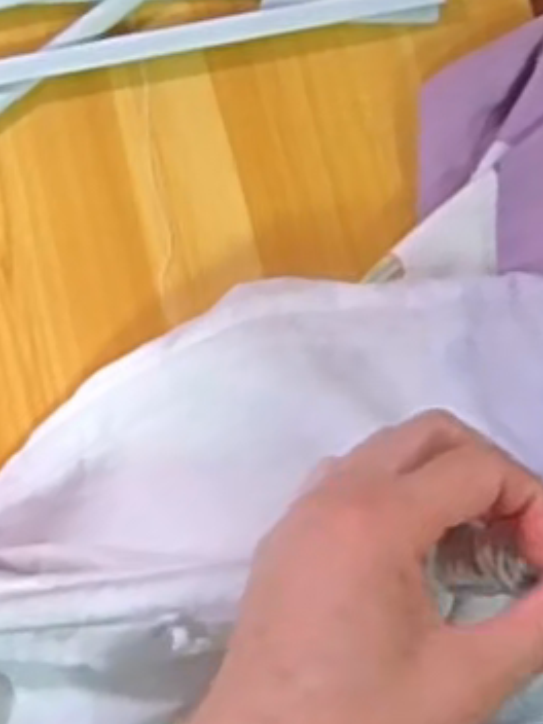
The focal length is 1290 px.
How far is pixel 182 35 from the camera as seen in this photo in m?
0.616

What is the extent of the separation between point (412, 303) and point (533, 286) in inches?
2.02

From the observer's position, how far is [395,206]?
2.039 ft

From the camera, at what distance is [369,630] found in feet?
1.233

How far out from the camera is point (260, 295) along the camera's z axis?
58.0 cm

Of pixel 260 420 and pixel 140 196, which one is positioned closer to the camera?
pixel 260 420

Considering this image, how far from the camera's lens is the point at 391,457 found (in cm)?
42.1

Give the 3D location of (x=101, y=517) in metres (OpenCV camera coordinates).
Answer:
(-0.078, 0.071, 0.594)

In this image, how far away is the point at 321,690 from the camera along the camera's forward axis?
37.6 cm

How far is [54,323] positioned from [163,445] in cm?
9.6

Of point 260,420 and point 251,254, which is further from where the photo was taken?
point 251,254

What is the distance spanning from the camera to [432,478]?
39.3cm

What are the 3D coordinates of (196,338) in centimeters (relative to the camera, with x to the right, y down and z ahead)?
(-3.3, -1.1, 57.2)

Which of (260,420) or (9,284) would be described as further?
(9,284)

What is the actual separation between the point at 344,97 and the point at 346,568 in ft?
0.989

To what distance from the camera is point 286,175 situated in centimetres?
62.4

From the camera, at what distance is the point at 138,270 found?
0.627 meters

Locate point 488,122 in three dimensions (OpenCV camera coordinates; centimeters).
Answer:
(10.2, -11.3, 60.7)

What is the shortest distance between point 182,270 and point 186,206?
0.102 feet

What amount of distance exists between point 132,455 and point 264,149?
0.161 m

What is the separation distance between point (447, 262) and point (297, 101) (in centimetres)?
10.7
